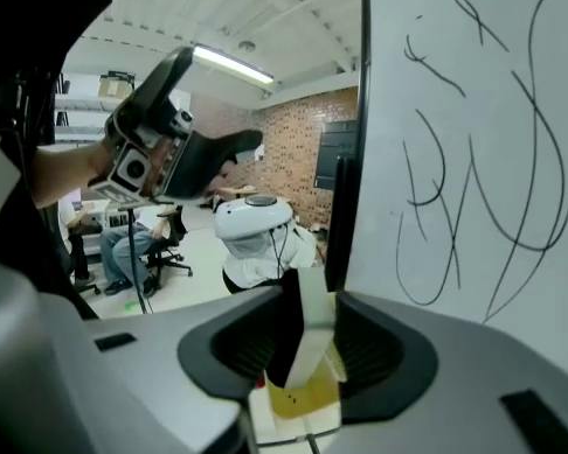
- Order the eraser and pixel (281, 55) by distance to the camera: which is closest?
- The eraser.
